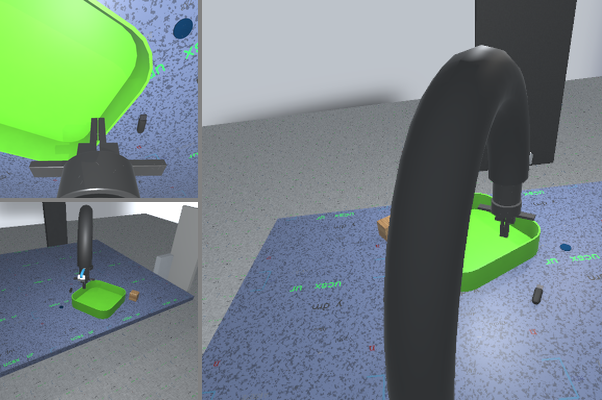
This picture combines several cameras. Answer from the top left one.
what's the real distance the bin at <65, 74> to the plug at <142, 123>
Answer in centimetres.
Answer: Approx. 17.1 centimetres.
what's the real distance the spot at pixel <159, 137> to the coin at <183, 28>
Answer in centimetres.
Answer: Approx. 22.2 centimetres.
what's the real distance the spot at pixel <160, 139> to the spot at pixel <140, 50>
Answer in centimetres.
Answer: Approx. 22.4 centimetres.
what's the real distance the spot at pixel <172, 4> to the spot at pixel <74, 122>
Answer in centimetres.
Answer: Approx. 23.5 centimetres.
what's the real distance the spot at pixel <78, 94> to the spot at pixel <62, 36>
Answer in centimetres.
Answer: Approx. 9.0 centimetres.
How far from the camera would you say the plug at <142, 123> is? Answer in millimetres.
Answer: Approx. 247 millimetres.
